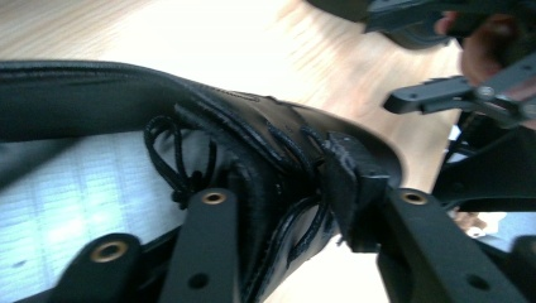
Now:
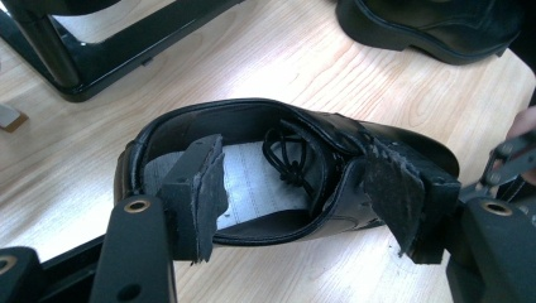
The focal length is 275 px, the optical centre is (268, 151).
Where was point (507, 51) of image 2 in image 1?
[452, 42]
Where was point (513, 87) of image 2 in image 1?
hidden
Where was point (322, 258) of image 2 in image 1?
hidden
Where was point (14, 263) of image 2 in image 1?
on the gripper
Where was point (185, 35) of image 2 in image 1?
out of view
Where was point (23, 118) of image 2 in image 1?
out of view
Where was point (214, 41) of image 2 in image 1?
out of view
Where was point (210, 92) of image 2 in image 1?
[76, 39]
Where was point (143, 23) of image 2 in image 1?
out of view
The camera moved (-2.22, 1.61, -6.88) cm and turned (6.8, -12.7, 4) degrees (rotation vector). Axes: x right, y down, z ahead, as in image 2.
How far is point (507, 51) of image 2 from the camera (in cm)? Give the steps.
Same point in image 1: (452, 42)
Lens distortion: small
Corrected for the turn = (452, 42) rotated by (-6.8, 12.7, -4) degrees = (536, 45)
Parallax in x = 536 - 507 = 29 px
Pixels from centre = 536 - 268 = 268 px
Depth = (focal length * move right - pixels from centre * move ahead) / parallax = (275 * (-2.22) - 268 * (-6.88)) / 29 = (-610.5 - (-1843.84)) / 29 = 1233.34 / 29 = 42.5 cm
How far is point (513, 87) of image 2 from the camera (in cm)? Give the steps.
Same point in image 1: hidden, so can't triangulate
Depth by eye ~ 40.1 cm
